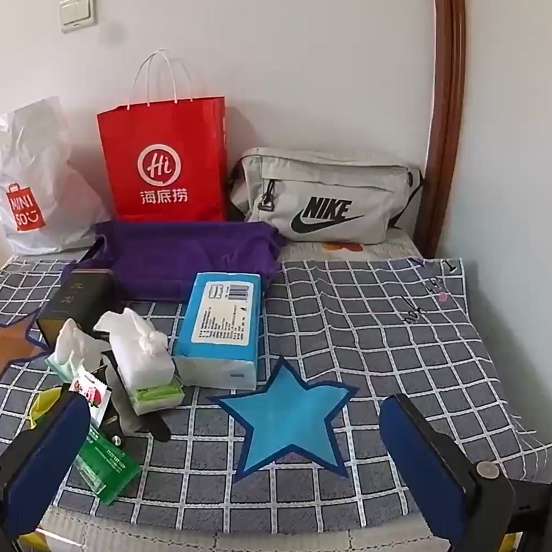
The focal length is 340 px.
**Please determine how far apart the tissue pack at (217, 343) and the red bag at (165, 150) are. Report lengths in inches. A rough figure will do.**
roughly 16 in

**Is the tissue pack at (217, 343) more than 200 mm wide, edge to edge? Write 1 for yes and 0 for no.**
0

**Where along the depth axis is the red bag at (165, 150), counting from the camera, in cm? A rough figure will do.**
roughly 59 cm

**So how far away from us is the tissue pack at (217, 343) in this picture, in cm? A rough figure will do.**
roughly 37 cm

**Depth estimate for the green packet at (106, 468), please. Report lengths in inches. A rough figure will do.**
roughly 11 in

